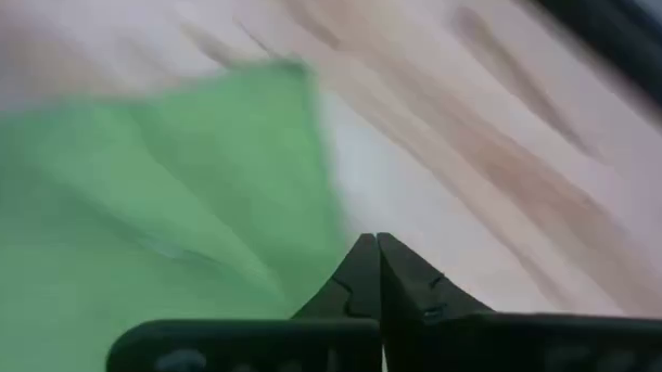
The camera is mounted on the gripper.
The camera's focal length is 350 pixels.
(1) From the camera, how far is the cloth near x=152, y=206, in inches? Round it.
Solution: Its depth is about 7 inches.
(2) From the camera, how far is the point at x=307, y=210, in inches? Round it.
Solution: Its depth is about 7 inches.
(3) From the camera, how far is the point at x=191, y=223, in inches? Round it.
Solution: Its depth is about 7 inches.
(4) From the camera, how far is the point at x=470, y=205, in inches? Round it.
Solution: Its depth is about 7 inches.
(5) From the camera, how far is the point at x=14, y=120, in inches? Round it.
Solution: Its depth is about 7 inches.
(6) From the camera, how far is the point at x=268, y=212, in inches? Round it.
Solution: Its depth is about 7 inches.
